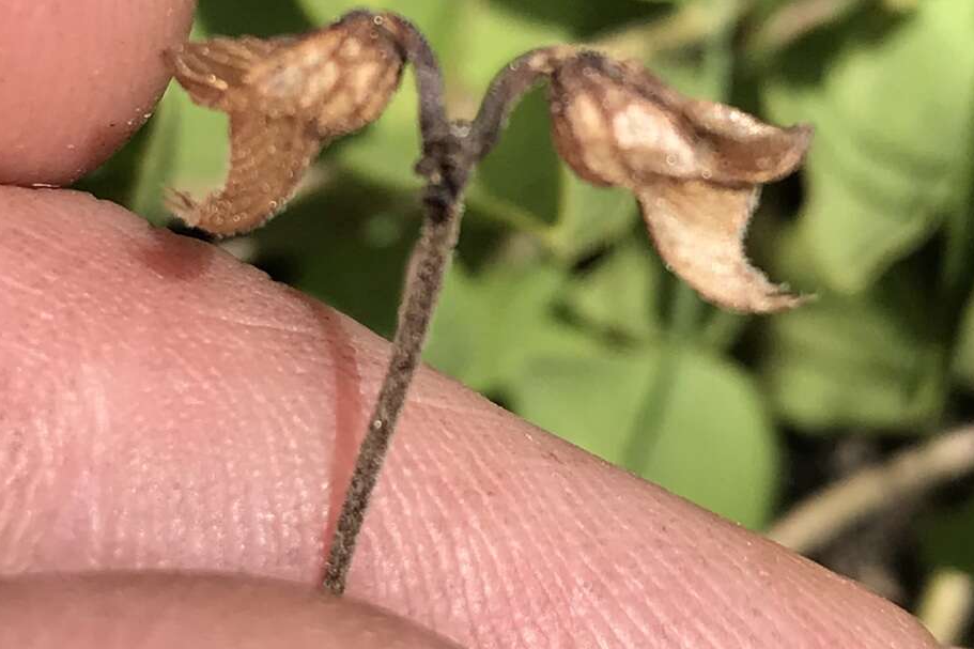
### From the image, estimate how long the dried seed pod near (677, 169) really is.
Around 11mm

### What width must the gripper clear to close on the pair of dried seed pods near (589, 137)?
Around 21mm

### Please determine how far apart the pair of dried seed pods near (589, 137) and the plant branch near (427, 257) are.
Around 7mm

